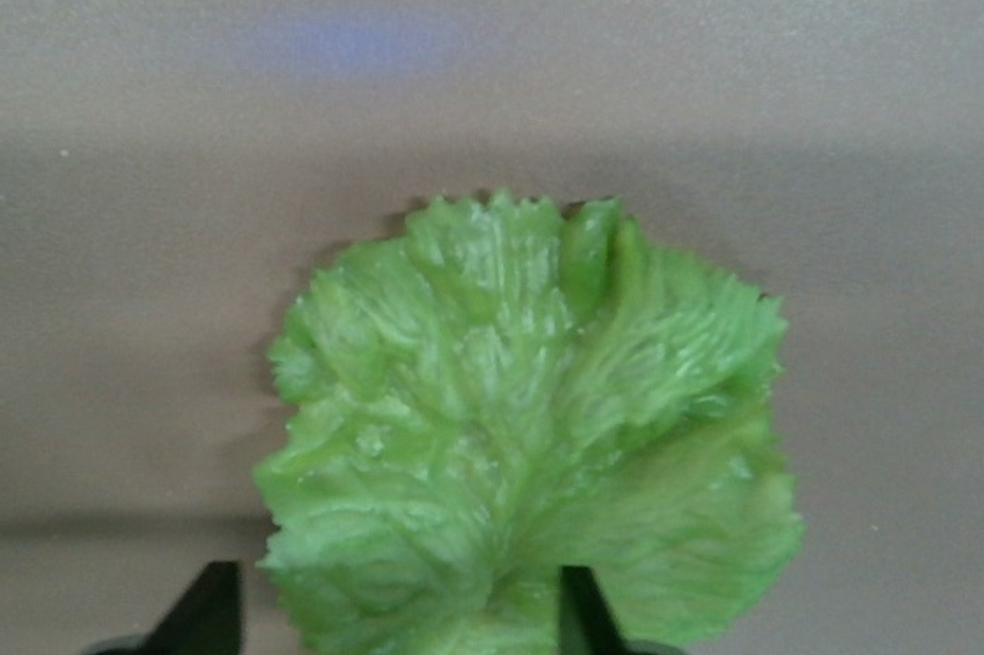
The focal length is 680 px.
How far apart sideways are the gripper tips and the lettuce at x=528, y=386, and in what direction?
2.7 cm to the right
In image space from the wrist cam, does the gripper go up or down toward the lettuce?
Up
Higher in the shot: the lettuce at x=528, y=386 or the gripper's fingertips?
The lettuce at x=528, y=386
